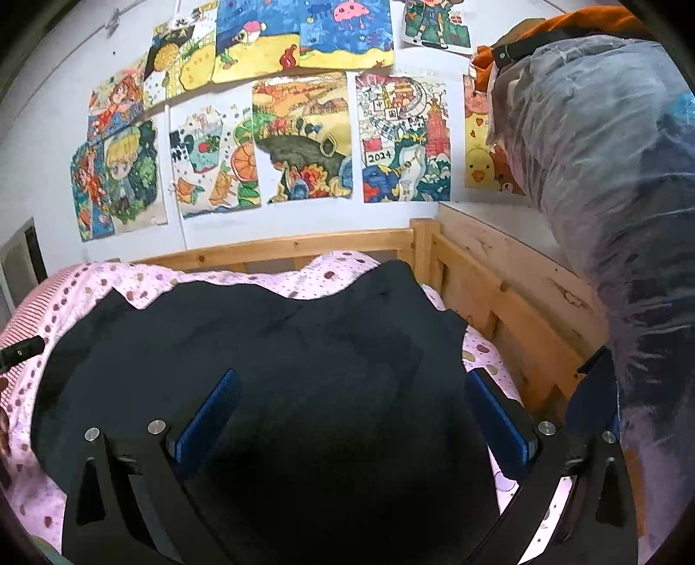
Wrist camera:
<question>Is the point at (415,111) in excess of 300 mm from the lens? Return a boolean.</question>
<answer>true</answer>
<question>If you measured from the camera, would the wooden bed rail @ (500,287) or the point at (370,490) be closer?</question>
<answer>point at (370,490)</answer>
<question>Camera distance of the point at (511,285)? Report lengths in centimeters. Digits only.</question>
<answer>37.5</answer>
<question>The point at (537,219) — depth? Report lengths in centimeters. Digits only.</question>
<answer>51.8</answer>
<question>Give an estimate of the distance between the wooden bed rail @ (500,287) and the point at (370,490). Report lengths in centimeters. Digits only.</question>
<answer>37.7</answer>
